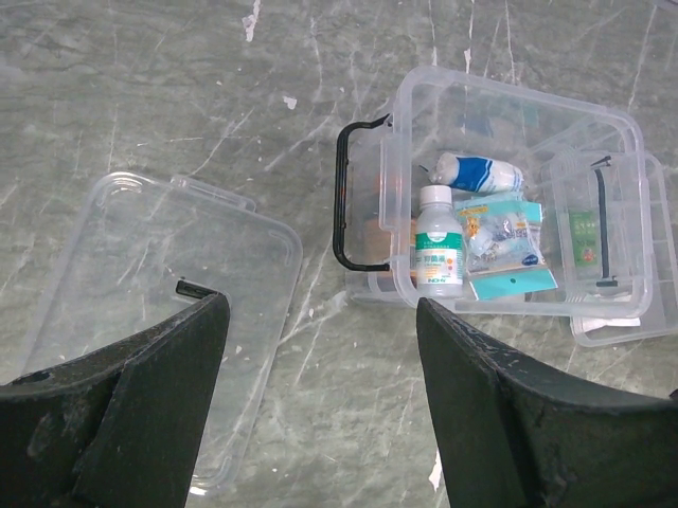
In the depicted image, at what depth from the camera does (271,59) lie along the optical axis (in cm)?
37.4

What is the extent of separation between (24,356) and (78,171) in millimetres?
141

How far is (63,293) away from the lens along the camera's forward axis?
0.305m

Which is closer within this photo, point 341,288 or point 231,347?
point 231,347

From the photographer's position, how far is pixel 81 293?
0.308 m

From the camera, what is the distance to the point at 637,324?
0.460 meters

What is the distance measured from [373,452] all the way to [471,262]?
0.619 ft

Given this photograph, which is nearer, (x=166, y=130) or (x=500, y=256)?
(x=166, y=130)

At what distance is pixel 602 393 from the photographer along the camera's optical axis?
0.068 meters

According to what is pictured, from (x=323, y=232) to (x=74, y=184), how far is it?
0.657 ft

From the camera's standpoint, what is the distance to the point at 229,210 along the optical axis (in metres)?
0.347

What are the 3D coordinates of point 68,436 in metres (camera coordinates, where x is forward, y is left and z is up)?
(0.064, 0.042, -0.028)

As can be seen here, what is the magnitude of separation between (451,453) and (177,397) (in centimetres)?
7.4

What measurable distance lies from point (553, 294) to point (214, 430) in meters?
0.347

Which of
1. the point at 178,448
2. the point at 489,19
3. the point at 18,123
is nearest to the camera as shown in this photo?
the point at 178,448

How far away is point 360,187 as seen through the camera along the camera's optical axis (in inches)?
15.12

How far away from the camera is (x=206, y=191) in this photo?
34.3cm

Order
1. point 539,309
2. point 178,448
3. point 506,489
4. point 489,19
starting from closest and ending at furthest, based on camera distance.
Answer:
point 506,489 < point 178,448 < point 539,309 < point 489,19

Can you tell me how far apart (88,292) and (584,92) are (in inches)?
21.91

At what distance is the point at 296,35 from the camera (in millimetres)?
384

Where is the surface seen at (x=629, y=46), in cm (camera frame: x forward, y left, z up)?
(51.8, -36.8, 26.6)

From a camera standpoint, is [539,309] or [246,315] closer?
[539,309]

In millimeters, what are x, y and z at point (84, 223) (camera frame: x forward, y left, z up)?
(314, 194, 25)
